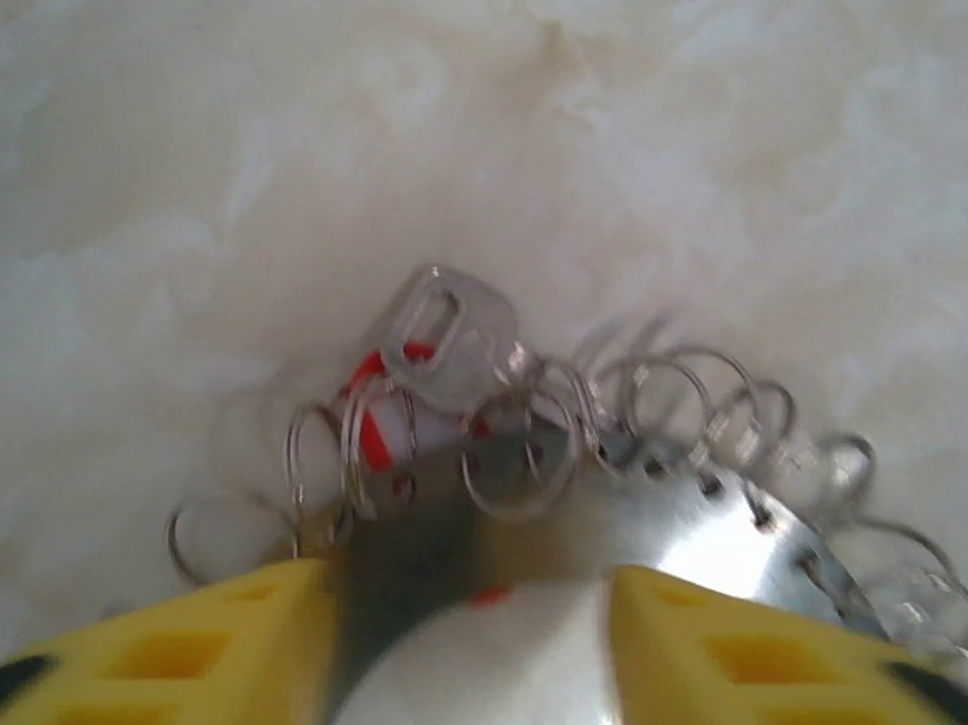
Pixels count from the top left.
To bring the jaws onto the red key at (378, 419) vertically in the wrist view, the gripper should travel 1.1 cm up.
The lateral and vertical move bringing the gripper in line with the silver key at (447, 330) is 0.3 cm to the left and 2.4 cm up.
Lining my fingers up with the red key at (378, 419) takes a sideways move of 1.6 cm to the left.
